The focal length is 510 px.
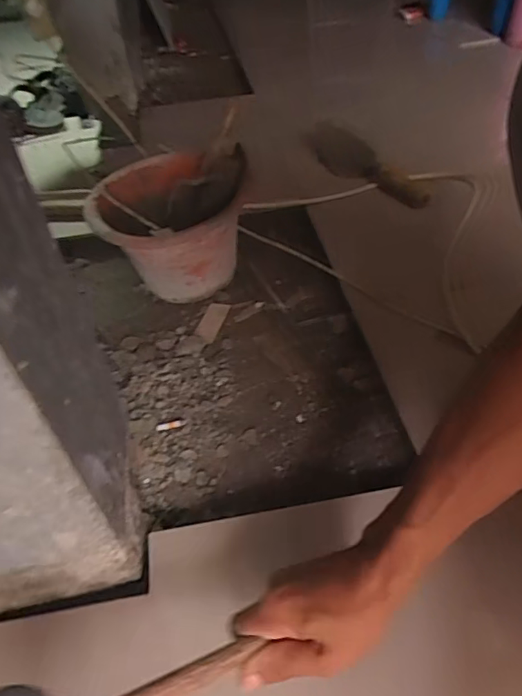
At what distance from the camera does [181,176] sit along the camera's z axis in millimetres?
807

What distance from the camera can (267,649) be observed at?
360 millimetres

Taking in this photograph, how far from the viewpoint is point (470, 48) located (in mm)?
1382

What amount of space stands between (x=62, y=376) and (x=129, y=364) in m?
0.423

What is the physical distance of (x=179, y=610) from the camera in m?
0.477

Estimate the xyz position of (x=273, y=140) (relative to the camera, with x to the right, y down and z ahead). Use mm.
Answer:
(30, -520, 1271)

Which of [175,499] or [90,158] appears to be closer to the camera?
[175,499]

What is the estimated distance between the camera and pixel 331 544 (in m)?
0.518

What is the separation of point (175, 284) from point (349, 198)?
0.368 metres

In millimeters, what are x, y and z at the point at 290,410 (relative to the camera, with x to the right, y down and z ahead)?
(38, 81, 653)

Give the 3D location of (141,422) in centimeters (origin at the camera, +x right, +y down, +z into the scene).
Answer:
(-15.4, 9.6, 65.4)

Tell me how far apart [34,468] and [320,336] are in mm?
508

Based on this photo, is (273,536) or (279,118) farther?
(279,118)

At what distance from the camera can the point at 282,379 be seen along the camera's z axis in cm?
69.0

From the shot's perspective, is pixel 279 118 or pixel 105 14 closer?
pixel 105 14

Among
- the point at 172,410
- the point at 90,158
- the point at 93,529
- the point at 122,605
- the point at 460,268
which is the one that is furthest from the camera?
the point at 90,158

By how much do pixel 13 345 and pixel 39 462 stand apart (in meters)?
0.082

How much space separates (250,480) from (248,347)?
0.701 feet

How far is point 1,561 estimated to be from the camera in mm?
372

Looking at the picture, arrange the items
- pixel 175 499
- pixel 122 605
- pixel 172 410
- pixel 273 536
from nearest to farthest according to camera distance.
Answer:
pixel 122 605 → pixel 273 536 → pixel 175 499 → pixel 172 410

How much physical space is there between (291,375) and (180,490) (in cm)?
21.4

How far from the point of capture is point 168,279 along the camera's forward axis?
0.778 meters

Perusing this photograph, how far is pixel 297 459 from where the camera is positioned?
1.986ft
